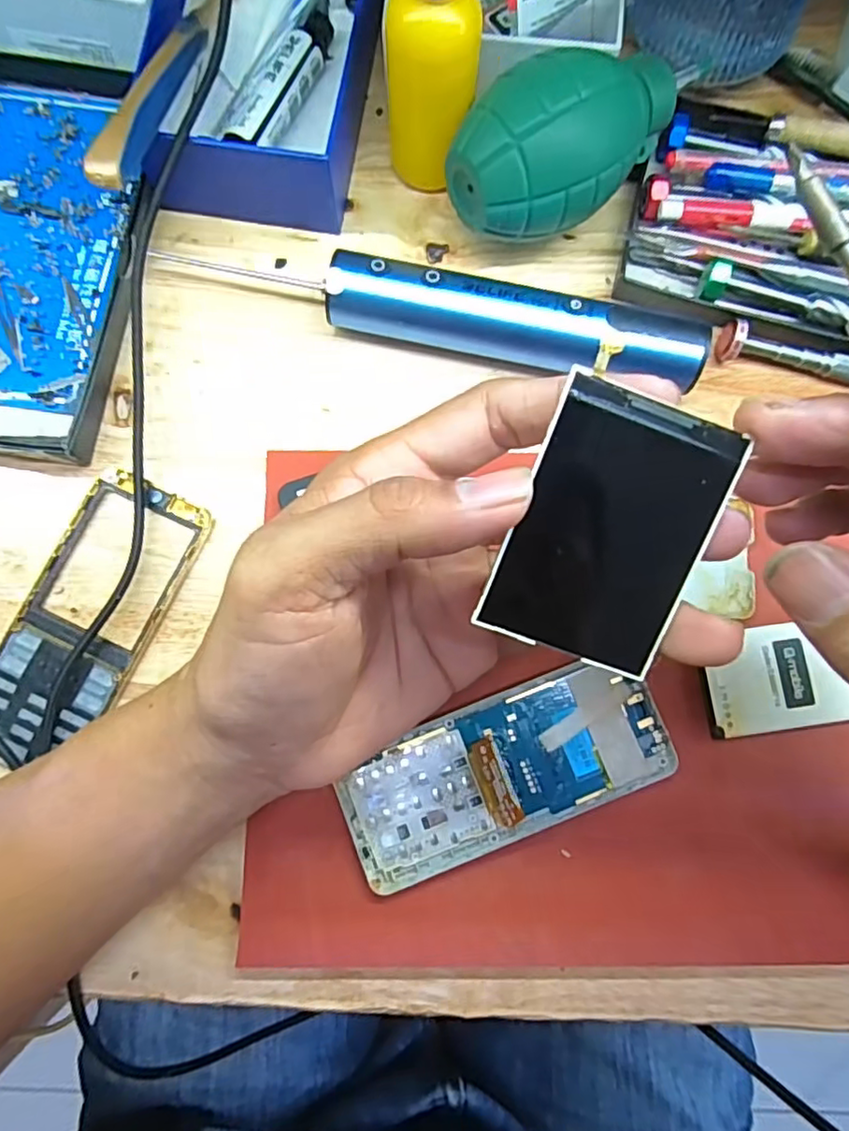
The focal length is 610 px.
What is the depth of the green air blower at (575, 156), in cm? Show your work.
Edges: (639, 54), (482, 234)
Physical size across the line of sight ≈ 9.6 cm
Size in the image = sqrt((639 - 482)^2 + (234 - 54)^2) = 239 px
Depth = focal length * physical size / size in the image = 610 * 9.6 / 239 = 24.5 cm
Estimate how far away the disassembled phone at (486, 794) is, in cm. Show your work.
Edges: (348, 834), (654, 705)
Physical size across the line of sight ≈ 12.2 cm
Size in the image = sqrt((654 - 348)^2 + (834 - 705)^2) = 332 px
Depth = focal length * physical size / size in the image = 610 * 12.2 / 332 = 22.4 cm
